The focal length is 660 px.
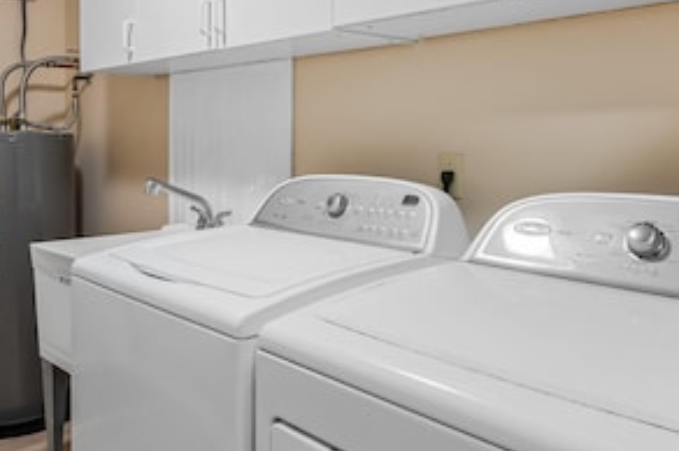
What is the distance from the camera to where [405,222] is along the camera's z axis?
4.89 ft

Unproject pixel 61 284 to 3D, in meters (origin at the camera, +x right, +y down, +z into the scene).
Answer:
(-0.94, 0.19, 2.24)

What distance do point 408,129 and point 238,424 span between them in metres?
0.98

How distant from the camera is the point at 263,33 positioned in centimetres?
164

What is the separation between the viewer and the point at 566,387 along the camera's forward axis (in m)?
0.74

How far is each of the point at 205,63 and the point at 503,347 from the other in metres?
1.73

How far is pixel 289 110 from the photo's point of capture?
83.0 inches

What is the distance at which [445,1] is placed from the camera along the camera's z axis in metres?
1.24

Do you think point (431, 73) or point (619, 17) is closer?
point (619, 17)

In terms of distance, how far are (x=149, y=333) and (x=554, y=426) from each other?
2.60 ft

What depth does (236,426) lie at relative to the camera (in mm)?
1044

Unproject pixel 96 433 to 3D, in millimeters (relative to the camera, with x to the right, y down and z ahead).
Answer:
(-526, 439, 1465)

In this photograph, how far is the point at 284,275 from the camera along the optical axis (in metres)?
1.24

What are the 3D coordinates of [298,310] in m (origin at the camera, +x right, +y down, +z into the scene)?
(-0.07, 0.13, 1.07)

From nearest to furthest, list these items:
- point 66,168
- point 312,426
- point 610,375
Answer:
point 610,375 < point 312,426 < point 66,168

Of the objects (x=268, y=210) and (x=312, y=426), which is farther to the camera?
(x=268, y=210)

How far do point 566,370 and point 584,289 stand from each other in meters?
0.36

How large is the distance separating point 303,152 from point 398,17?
797mm

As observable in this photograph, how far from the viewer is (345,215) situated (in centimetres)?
163

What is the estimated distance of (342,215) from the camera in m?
1.63

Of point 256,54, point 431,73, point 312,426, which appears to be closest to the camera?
point 312,426

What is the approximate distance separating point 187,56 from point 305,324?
129cm

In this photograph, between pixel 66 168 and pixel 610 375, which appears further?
pixel 66 168
